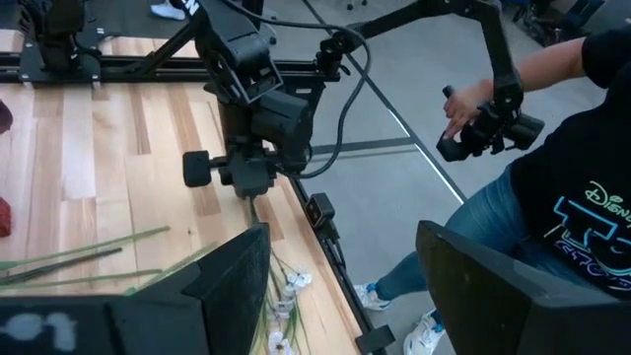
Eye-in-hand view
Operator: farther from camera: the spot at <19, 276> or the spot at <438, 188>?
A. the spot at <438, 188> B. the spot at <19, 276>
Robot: A
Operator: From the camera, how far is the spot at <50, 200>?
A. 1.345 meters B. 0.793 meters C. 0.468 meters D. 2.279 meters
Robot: C
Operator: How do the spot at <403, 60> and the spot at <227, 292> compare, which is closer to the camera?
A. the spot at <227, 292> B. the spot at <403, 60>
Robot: A
